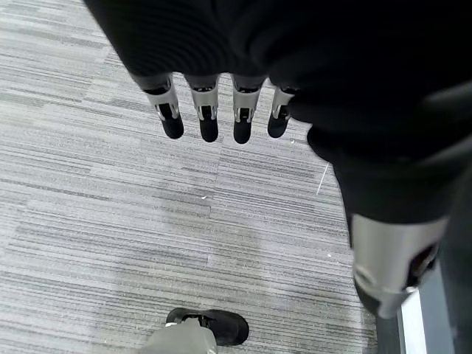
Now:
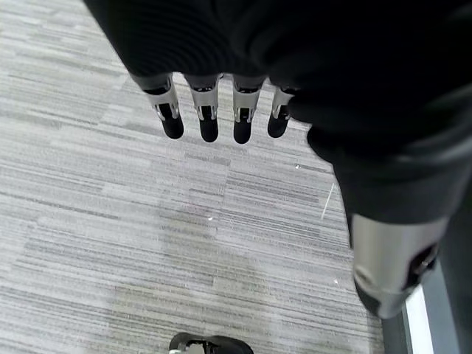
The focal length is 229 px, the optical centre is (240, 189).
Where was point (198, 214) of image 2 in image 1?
[190, 194]
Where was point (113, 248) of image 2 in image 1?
[106, 229]
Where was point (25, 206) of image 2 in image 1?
[13, 189]
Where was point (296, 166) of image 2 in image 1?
[292, 141]
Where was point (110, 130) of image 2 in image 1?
[95, 108]
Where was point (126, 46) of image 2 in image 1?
on the gripper
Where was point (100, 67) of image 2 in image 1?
[81, 39]
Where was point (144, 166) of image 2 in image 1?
[133, 145]
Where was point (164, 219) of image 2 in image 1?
[157, 199]
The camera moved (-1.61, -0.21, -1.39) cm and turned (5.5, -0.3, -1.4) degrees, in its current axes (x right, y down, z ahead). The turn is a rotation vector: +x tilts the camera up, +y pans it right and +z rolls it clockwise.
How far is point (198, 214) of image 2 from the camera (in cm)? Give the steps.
In image 1: (190, 194)
Lens distortion: small
With the camera's turn undone = (190, 194) rotated by (-5.5, 0.3, 1.4) degrees = (191, 215)
Shift in x = 191 − 198 = -7 px, too small to triangulate
Depth by eye ≈ 64.4 cm
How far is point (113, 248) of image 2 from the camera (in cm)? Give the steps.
In image 1: (106, 229)
Lens distortion: small
With the camera's turn undone = (106, 229) rotated by (-5.5, 0.3, 1.4) degrees = (104, 249)
Shift in x = 104 − 113 = -9 px, too small to triangulate
Depth by eye ≈ 56.7 cm
